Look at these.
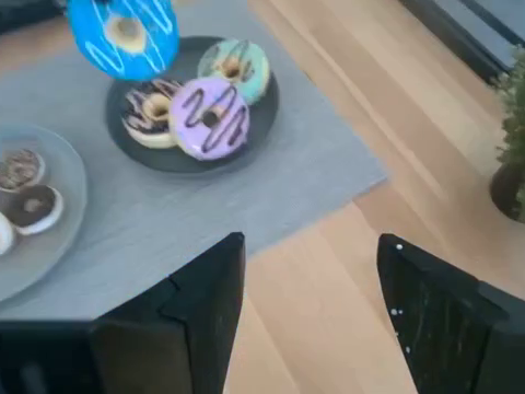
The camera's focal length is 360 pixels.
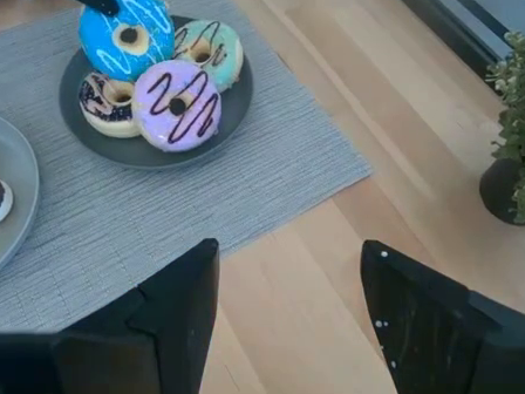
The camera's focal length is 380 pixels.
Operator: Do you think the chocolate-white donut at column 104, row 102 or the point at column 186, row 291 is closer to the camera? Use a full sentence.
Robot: Measured from the camera, the closer of the chocolate-white donut at column 104, row 102 and the point at column 186, row 291 is the point at column 186, row 291.
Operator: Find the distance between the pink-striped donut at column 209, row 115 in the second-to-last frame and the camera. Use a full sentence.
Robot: In camera coordinates, the pink-striped donut at column 209, row 115 in the second-to-last frame has a depth of 36.6cm.
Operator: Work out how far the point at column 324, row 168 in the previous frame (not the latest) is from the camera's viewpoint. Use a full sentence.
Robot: The estimated depth of the point at column 324, row 168 in the previous frame (not the latest) from the camera is 38.4cm.
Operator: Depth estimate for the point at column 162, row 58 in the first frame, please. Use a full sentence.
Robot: Relative to the camera, the point at column 162, row 58 in the first frame sits at a depth of 29.8cm.
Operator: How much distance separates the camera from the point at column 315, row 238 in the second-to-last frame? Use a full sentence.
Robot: Looking through the camera, the point at column 315, row 238 in the second-to-last frame is about 35.3cm away.
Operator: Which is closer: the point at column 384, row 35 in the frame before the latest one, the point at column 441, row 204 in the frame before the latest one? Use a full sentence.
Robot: Looking at the point at column 384, row 35 in the frame before the latest one and the point at column 441, row 204 in the frame before the latest one, the camera sits closer to the point at column 441, row 204 in the frame before the latest one.
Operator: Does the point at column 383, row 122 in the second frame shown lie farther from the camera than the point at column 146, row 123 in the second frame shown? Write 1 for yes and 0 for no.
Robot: 1
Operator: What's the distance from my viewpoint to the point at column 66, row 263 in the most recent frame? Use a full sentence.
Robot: From where the picture was taken, the point at column 66, row 263 in the most recent frame is about 32.8cm away.
